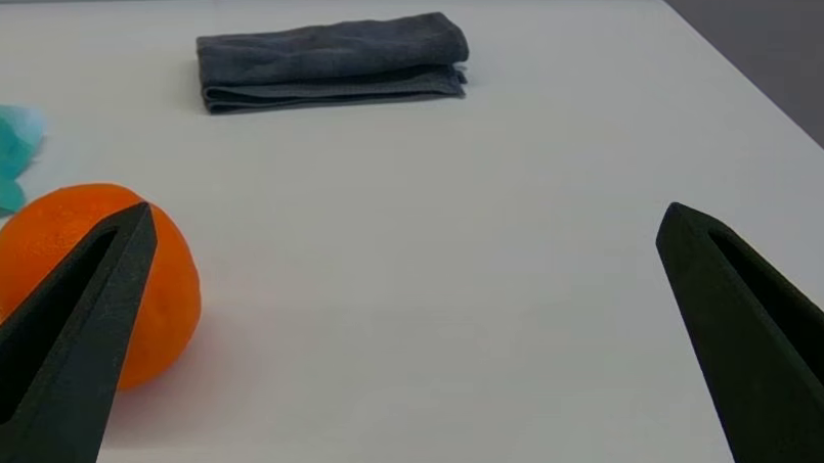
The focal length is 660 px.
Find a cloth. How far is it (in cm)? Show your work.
Pixel: (357, 60)
Opposite edges: (199, 71), (468, 53)
Size in pixels = sqrt((468 - 199)**2 + (71 - 53)**2) = 270 px
Actual size ~ 17.8 cm
Depth = focal length * actual size / size in pixels = 660 * 17.8 / 270 = 43.5 cm
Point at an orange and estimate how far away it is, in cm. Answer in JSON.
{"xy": [48, 226], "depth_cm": 21.6}
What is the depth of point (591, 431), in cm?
23.0
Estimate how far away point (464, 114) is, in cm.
41.9
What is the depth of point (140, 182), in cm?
36.7
